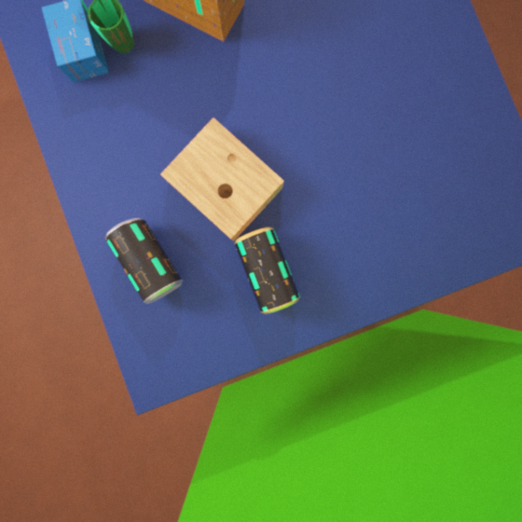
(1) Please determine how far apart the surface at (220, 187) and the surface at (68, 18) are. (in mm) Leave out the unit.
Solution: 363
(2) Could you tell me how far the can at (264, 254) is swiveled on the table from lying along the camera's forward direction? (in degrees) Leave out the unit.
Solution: 21
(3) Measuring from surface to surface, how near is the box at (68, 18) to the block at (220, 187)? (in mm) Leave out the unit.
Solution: 206
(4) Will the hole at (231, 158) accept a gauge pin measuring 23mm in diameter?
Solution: no
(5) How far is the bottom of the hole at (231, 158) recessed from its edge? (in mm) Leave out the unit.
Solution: 5
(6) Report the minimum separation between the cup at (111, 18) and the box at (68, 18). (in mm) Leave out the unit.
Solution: 11
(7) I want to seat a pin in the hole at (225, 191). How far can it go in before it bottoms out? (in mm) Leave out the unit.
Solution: 41
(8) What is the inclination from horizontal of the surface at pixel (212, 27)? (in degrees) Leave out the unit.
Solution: 90
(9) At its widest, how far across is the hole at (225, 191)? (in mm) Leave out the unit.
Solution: 25
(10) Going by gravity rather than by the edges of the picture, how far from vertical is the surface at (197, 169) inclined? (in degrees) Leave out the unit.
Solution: 90
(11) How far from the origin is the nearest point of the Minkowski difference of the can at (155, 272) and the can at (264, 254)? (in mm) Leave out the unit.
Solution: 98
